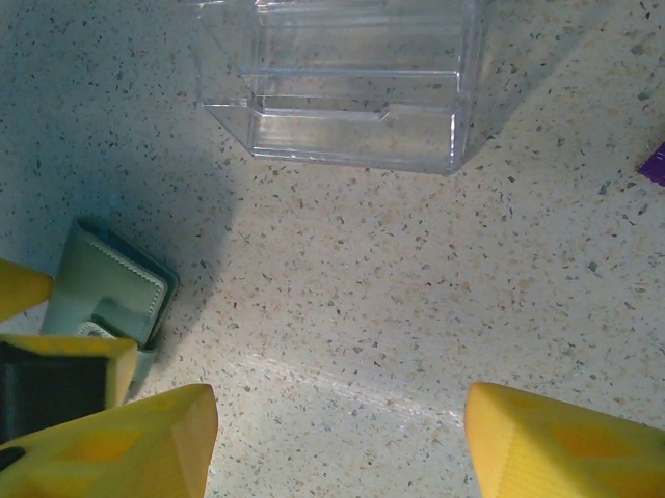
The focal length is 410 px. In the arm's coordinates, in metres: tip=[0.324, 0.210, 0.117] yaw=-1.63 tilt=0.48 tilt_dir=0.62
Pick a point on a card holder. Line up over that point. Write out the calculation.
Card holder: at (114, 291)
Where the gripper would land: (409, 307)
Offset right in the picture ≈ -0.161 m
Offset up in the picture ≈ 0.002 m
Picture right, in the arm's axes = (cos(yaw), sin(yaw)) = (cos(-1.63), sin(-1.63)) = (-0.059, -0.998)
Picture up, in the arm's axes = (-sin(yaw), cos(yaw)) = (0.998, -0.059)
Move = offset right × picture right + offset up × picture up = -0.161 × (-0.059, -0.998) + 0.002 × (0.998, -0.059) = (0.011, 0.161) m
Goal = tip + move = (0.324, 0.210) + (0.011, 0.161) = (0.335, 0.371) m
Length of the move = √(0.011² + 0.161²) = 0.161 m
Lined up before the move (within 0.02 m)? 0.161 ≥ 0.02, so no
